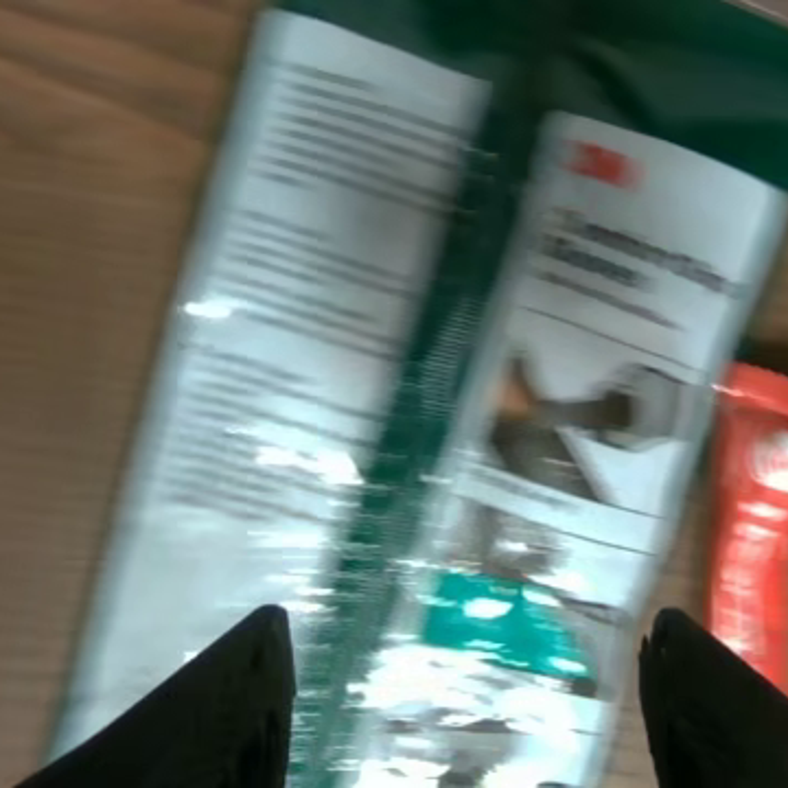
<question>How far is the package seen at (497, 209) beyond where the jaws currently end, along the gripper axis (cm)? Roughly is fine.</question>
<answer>11</answer>
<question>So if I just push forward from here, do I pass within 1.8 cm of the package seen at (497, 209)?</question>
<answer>no</answer>
